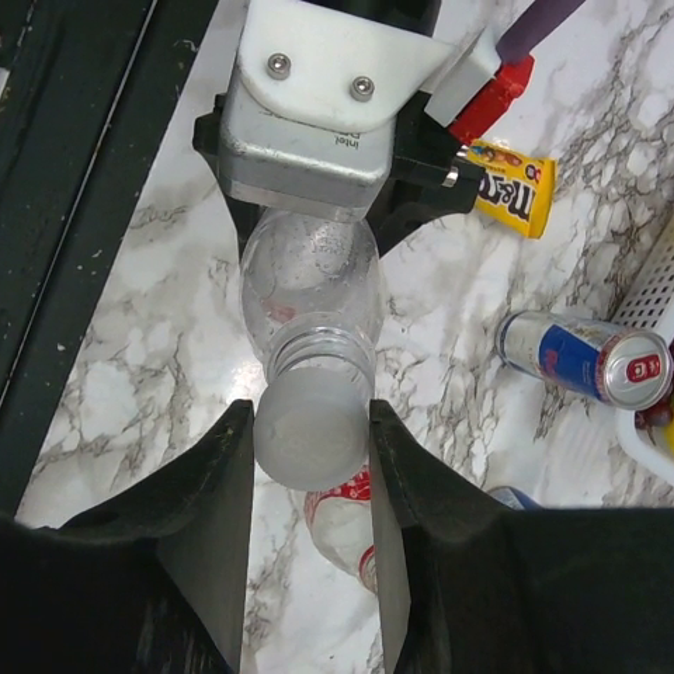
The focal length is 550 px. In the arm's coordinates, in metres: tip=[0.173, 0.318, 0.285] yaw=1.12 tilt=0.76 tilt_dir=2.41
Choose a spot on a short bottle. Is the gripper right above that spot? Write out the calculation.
Short bottle: pixel (315, 417)
Spot straight below the gripper: (308, 406)
Offset right in the image ~ 0.002 m
Offset up in the image ~ -0.004 m
Image right, in the arm's axes = (cos(yaw), sin(yaw)) = (cos(1.12), sin(1.12)) = (0.436, 0.900)
Image up, in the arm's axes = (-sin(yaw), cos(yaw)) = (-0.900, 0.436)
Move = offset right * image right + offset up * image up = 0.002 * (0.436, 0.900) + (-0.004) * (-0.900, 0.436) = (0.004, 0.000) m
New position = tip + move = (0.173, 0.318) + (0.004, 0.000) = (0.177, 0.318) m
Distance to move = sqrt(0.004**2 + 0.000**2) = 0.004 m
Lined up (within 0.02 m)? 0.004 < 0.02, so yes
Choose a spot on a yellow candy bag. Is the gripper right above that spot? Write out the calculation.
Yellow candy bag: pixel (518, 183)
Spot straight below the gripper: (308, 406)
Offset right in the image ~ 0.217 m
Offset up in the image ~ 0.097 m
Image right, in the arm's axes = (cos(yaw), sin(yaw)) = (cos(1.12), sin(1.12)) = (0.436, 0.900)
Image up, in the arm's axes = (-sin(yaw), cos(yaw)) = (-0.900, 0.436)
Move = offset right * image right + offset up * image up = 0.217 * (0.436, 0.900) + 0.097 * (-0.900, 0.436) = (0.007, 0.238) m
New position = tip + move = (0.173, 0.318) + (0.007, 0.238) = (0.180, 0.556) m
Distance to move = sqrt(0.007**2 + 0.238**2) = 0.238 m
Lined up (within 0.02 m)? 0.238 >= 0.02, so no
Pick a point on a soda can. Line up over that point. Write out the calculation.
Soda can: pixel (611, 364)
Spot straight below the gripper: (308, 406)
Offset right in the image ~ 0.219 m
Offset up in the image ~ -0.025 m, after correcting for the viewing angle (in raw pixels, the point is above the landing spot)
Image right, in the arm's axes = (cos(yaw), sin(yaw)) = (cos(1.12), sin(1.12)) = (0.436, 0.900)
Image up, in the arm's axes = (-sin(yaw), cos(yaw)) = (-0.900, 0.436)
Move = offset right * image right + offset up * image up = 0.219 * (0.436, 0.900) + (-0.025) * (-0.900, 0.436) = (0.118, 0.186) m
New position = tip + move = (0.173, 0.318) + (0.118, 0.186) = (0.291, 0.504) m
Distance to move = sqrt(0.118**2 + 0.186**2) = 0.220 m
Lined up already (within 0.02 m)? 0.220 >= 0.02, so no
